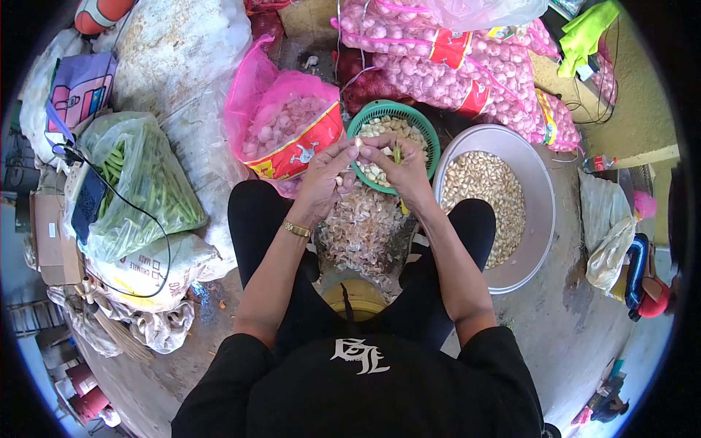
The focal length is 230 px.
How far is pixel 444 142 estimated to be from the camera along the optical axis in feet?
2.51

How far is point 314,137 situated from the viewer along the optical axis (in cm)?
51.0

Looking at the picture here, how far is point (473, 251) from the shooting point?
1.219 ft

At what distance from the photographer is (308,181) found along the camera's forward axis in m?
0.32

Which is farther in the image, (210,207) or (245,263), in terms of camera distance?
(210,207)

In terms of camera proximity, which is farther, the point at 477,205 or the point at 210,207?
the point at 210,207

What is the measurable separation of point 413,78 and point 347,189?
50.3 centimetres

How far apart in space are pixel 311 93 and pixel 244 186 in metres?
0.31

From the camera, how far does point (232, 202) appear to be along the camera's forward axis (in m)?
0.37

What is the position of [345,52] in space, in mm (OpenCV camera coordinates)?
(11, -593, 641)

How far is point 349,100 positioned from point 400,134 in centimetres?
22.2

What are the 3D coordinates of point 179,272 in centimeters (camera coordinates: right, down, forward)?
(-35.9, 11.7, 39.6)

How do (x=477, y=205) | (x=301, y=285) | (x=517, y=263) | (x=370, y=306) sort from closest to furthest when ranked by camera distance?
(x=477, y=205)
(x=301, y=285)
(x=370, y=306)
(x=517, y=263)

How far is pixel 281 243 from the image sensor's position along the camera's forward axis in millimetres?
318

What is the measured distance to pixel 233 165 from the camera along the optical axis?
0.50 meters

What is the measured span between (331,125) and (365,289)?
0.54 meters

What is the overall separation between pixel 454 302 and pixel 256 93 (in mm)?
629

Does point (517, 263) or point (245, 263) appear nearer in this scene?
point (245, 263)

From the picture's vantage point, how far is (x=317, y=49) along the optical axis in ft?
2.53

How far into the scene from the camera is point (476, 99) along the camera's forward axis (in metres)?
0.58

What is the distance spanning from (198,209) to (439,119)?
0.92m

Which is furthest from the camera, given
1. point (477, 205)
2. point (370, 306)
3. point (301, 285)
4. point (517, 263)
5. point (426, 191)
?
point (517, 263)

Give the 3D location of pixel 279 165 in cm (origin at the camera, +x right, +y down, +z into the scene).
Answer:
(-15.2, -13.2, 52.3)
